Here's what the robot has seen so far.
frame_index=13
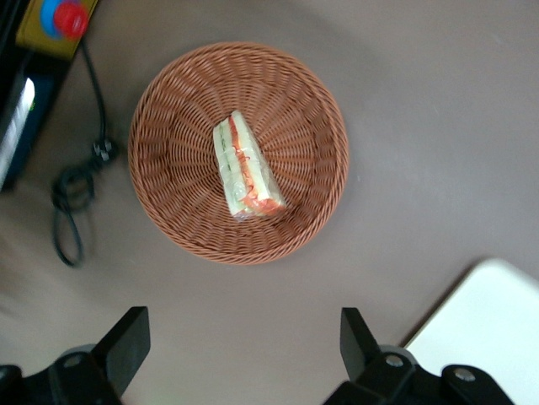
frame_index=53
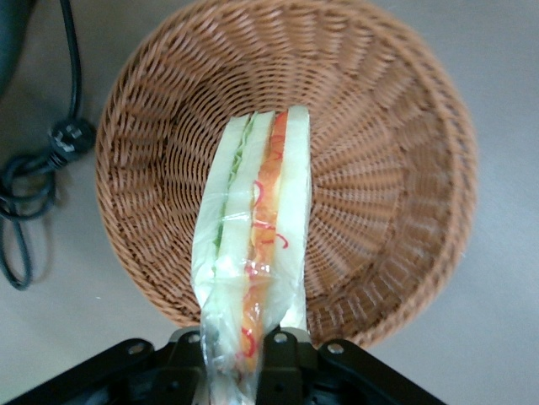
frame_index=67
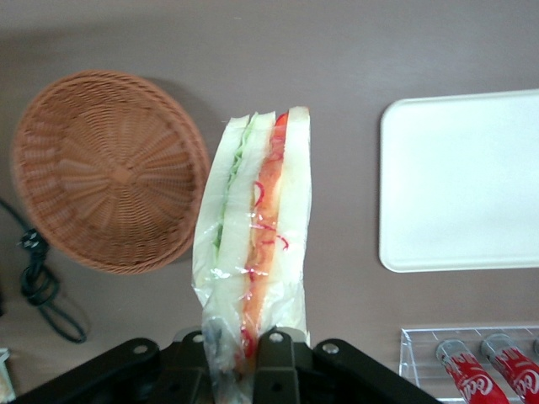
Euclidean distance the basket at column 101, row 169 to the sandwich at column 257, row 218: 44.9 centimeters
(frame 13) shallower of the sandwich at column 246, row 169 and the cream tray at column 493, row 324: the sandwich
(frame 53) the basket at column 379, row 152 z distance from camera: 26.4 centimeters
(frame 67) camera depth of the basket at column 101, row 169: 50.0 centimeters
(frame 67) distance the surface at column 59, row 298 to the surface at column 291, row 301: 61.2 centimeters
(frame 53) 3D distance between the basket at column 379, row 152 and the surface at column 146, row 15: 23.3 centimeters
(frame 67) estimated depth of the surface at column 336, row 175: 49.6 centimeters
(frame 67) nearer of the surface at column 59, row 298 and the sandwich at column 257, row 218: the sandwich at column 257, row 218
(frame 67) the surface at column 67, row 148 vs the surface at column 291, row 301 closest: the surface at column 291, row 301
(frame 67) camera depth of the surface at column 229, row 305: 12.1 centimeters
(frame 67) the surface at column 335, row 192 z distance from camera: 50.3 centimeters
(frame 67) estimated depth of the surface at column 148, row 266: 49.2 centimeters
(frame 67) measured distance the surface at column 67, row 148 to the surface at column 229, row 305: 49.4 centimeters
